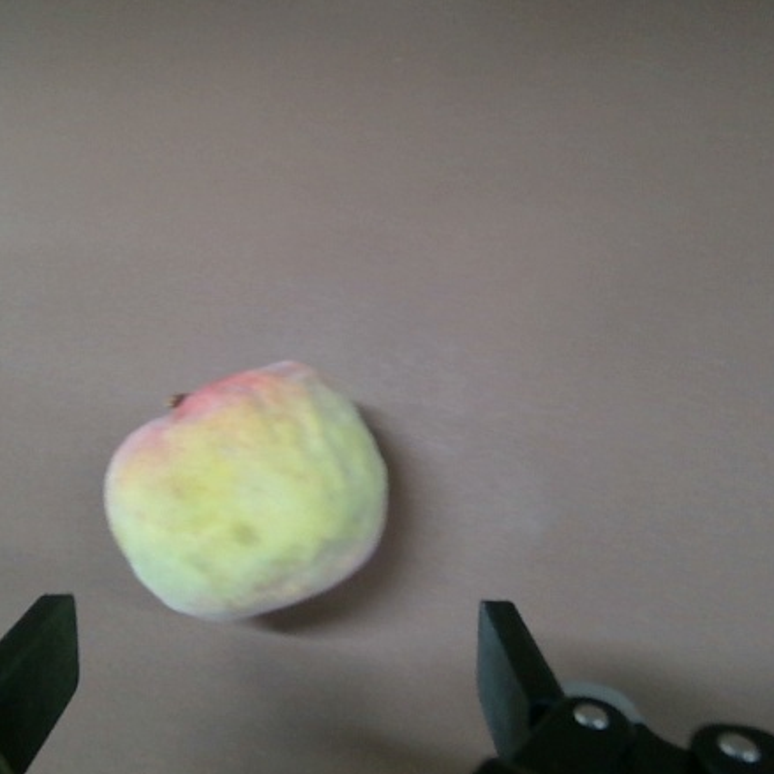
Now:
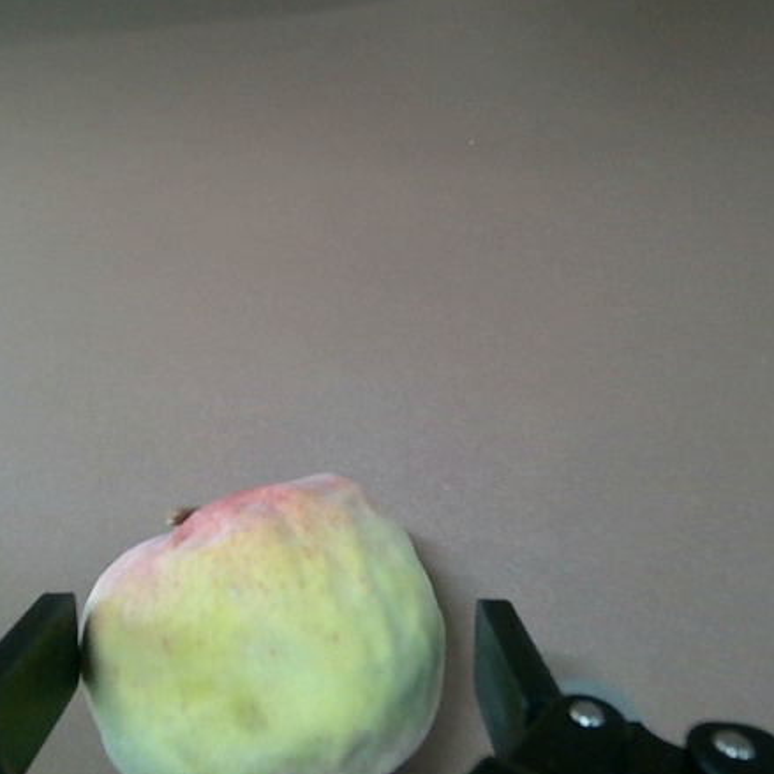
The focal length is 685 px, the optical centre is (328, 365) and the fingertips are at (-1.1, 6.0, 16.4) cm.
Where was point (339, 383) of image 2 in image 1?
[292, 285]
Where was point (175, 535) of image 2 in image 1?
[175, 414]
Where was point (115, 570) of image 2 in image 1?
[130, 444]
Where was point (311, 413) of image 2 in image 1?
[270, 312]
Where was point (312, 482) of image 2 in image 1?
[278, 367]
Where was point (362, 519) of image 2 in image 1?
[318, 392]
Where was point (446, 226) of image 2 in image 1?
[378, 139]
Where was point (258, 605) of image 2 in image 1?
[244, 458]
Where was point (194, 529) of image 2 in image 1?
[190, 409]
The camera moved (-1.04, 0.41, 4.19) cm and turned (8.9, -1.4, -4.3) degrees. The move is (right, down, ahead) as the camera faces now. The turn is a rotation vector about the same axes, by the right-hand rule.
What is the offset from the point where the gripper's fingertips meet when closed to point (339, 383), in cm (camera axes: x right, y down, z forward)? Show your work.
Same point in image 1: (292, 285)
Lens distortion: small
With the camera's turn undone = (292, 285) rotated by (-8.9, 1.4, 4.3) degrees = (311, 390)
Disparity in x = 311 - 339 = -28 px
Pixels from centre = 311 - 328 = -17 px
Depth = (focal length × move right - pixels from centre × move ahead) / disparity = (685 × (-1.04) - (-17) × 4.19) / (-28) = (-712.4 - (-71.23)) / (-28) = -641.17 / (-28) = 22.9 cm
Right of the camera = (x - centre x) × depth / focal length = (339 - 328) × 22.9 / 685 = 0.4 cm
Down from the camera = (y - centre y) × depth / focal length = (383 - 365) × 22.9 / 685 = 0.6 cm
From the fingertips = (right, down, depth) - fingertips = (0.4, 0.6, 22.9) - (-1.1, 6.0, 16.4) = (1.5, -5.4, 6.5) cm
Would the fingertips close on that exact spot? no
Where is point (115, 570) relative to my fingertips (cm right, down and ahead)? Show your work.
Same point in image 1: (130, 444)
Lens distortion: small
With the camera's turn undone = (130, 444) rotated by (-8.9, 1.4, 4.3) degrees = (133, 539)
Disparity in y = 539 - 570 = -31 px
Pixels from centre = 539 - 365 = 174 px
Depth = (focal length × move down - pixels from centre × move ahead) / disparity = (685 × 0.41 - 174 × 4.19) / (-31) = (280.85 - 729.06) / (-31) = -448.21 / (-31) = 14.5 cm
Right of the camera = (x - centre x) × depth / focal length = (115 - 328) × 14.5 / 685 = -4.5 cm
Down from the camera = (y - centre y) × depth / focal length = (570 - 365) × 14.5 / 685 = 4.3 cm
From the fingertips = (right, down, depth) - fingertips = (-4.5, 4.3, 14.5) - (-1.1, 6.0, 16.4) = (-3.4, -1.7, -1.9) cm
Would the fingertips close on that exact spot? no
